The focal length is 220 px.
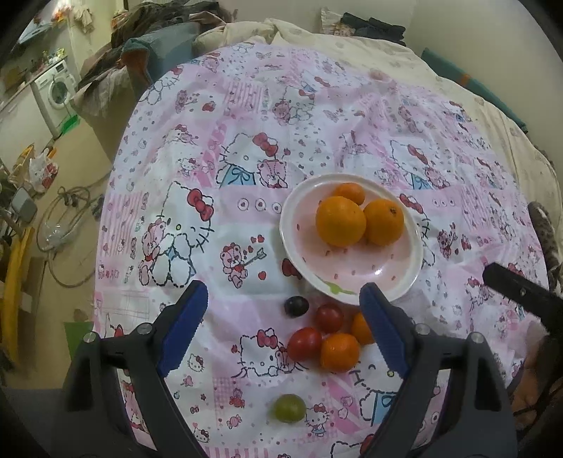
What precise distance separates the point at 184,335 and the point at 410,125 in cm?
56.3

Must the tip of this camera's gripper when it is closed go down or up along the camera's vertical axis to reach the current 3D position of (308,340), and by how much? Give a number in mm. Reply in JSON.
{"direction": "down", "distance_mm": 77}

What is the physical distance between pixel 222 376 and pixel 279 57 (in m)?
0.738

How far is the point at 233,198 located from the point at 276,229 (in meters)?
0.072

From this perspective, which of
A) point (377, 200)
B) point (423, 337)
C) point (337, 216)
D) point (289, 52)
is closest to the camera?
point (423, 337)

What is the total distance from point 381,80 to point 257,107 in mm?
429

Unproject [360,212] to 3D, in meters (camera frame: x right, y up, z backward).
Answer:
(0.093, 0.016, -0.249)

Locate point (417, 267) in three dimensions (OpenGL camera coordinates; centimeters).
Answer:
(17.4, -5.3, -23.8)

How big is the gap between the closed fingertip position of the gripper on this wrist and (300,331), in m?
0.100

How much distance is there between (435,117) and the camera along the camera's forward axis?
49.0 cm

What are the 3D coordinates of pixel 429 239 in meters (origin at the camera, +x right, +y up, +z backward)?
(0.234, -0.022, -0.288)

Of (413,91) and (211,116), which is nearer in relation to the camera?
(211,116)

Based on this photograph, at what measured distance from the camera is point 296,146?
0.344 m

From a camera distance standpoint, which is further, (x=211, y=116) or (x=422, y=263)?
(x=211, y=116)

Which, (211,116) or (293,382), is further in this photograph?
(211,116)

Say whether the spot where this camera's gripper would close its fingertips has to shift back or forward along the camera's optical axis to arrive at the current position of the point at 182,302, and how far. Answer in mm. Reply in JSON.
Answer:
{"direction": "back", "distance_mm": 42}

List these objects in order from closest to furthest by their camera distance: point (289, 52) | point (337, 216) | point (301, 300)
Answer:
point (301, 300)
point (337, 216)
point (289, 52)

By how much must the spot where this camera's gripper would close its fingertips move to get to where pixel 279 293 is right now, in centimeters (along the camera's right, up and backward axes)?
(-0.3, -3.8, -9.6)

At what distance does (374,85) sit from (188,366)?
69.0 centimetres

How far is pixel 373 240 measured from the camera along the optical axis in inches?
10.34

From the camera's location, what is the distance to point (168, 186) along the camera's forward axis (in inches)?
10.20

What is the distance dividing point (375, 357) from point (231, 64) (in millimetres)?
666

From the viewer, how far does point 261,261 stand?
0.240 m

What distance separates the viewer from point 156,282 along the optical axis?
19.9cm

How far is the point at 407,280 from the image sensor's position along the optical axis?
23.0 cm

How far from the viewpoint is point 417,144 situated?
1.303ft

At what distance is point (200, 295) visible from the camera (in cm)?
10.4
